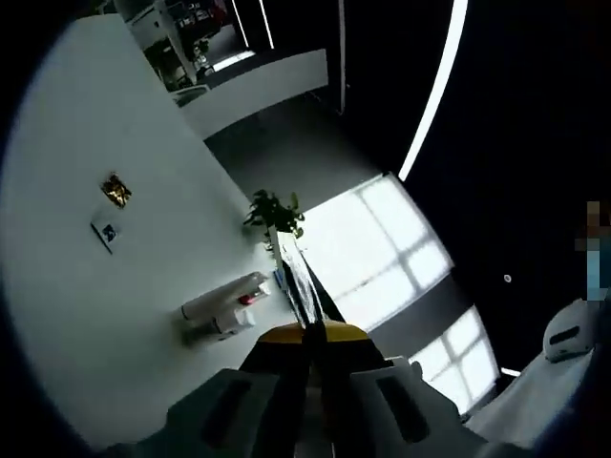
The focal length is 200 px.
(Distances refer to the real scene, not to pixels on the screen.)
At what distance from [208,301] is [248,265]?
0.611m

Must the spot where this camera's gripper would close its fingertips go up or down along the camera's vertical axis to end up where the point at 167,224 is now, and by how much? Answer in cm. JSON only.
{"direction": "up", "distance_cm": 6.0}

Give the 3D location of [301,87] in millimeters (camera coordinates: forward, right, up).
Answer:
(2602, -128, 2219)

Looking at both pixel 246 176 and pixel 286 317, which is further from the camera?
pixel 246 176

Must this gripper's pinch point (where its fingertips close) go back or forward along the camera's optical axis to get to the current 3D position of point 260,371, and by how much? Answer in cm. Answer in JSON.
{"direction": "back", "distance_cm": 6.4}

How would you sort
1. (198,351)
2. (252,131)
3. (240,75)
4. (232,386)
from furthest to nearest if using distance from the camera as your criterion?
(252,131)
(240,75)
(198,351)
(232,386)

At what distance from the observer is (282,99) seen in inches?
105.30

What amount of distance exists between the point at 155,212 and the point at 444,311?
3003mm

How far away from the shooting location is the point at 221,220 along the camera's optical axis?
31.71 inches

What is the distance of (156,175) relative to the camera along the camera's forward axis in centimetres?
40.5

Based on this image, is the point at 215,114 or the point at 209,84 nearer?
the point at 209,84

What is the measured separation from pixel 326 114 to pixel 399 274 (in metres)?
3.031

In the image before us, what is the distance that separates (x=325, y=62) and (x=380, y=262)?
10.108ft

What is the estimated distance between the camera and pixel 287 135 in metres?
3.224

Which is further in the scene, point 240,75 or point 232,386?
point 240,75

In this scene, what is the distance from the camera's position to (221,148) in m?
3.225

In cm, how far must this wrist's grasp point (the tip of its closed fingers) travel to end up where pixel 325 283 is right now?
246.3

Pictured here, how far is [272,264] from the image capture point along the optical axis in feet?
4.577

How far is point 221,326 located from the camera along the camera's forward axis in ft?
0.847

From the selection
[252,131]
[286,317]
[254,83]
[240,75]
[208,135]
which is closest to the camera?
[286,317]

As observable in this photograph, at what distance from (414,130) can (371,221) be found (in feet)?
4.834

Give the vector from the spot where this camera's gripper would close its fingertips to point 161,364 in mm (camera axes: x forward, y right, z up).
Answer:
(53, -206, -140)

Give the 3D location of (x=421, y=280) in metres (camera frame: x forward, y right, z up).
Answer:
(2.341, 1.498, -0.684)

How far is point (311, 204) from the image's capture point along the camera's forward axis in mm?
2810

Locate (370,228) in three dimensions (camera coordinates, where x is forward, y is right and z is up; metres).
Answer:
(2.665, 0.837, 0.004)

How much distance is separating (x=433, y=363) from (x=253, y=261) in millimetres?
2717

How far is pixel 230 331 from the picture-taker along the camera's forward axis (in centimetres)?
28.1
